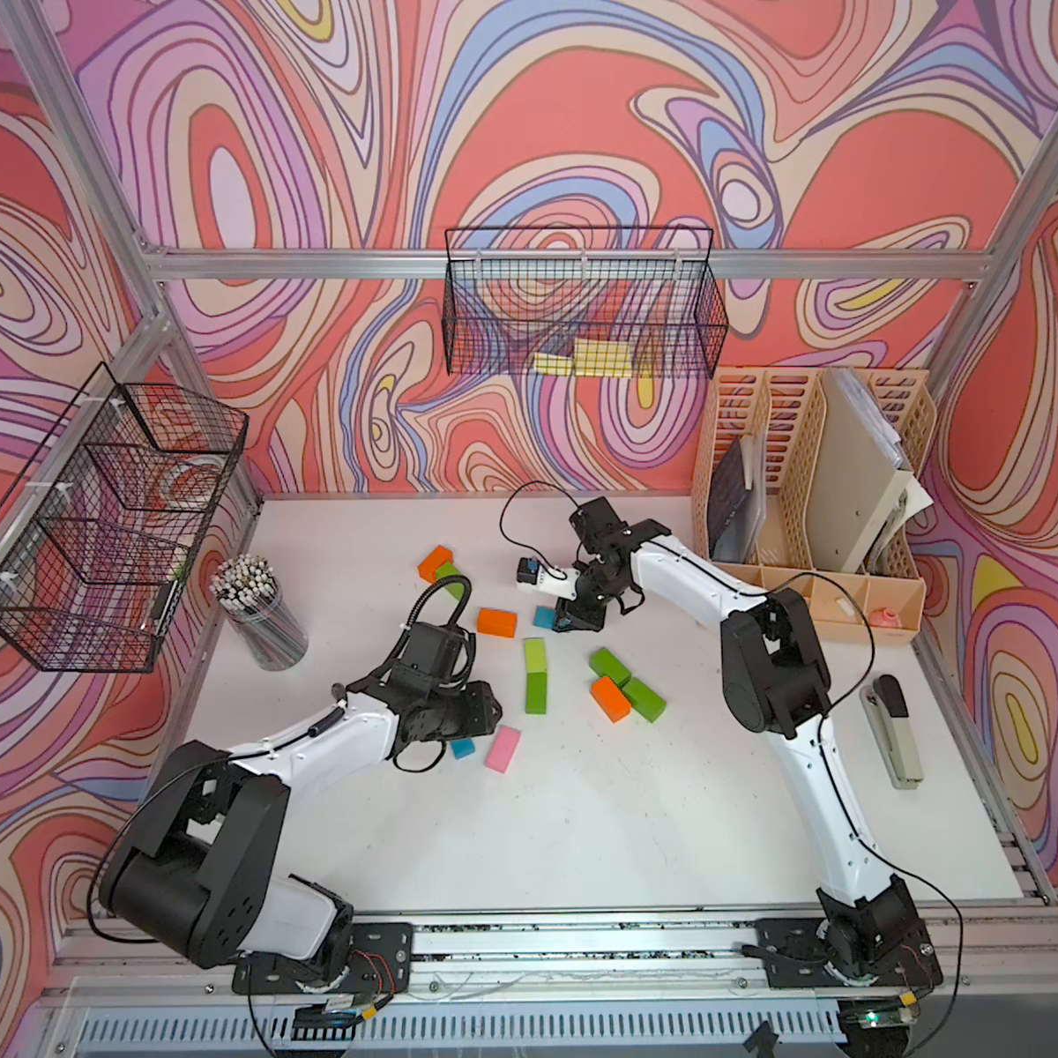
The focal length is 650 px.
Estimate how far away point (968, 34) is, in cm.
74.5
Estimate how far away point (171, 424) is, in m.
0.986
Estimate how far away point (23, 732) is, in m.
0.717
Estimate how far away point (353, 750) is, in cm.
58.2
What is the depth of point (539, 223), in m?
0.897
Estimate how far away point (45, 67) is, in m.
0.717
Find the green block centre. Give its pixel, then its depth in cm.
(535, 686), 97.4 cm
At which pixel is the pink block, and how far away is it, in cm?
(504, 741), 92.0 cm
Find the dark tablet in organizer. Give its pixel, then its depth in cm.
(736, 514), 106.0 cm
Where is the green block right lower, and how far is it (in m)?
(648, 704), 0.939 m
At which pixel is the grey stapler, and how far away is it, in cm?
(885, 702), 91.3 cm
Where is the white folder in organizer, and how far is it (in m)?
(862, 488), 0.883 m
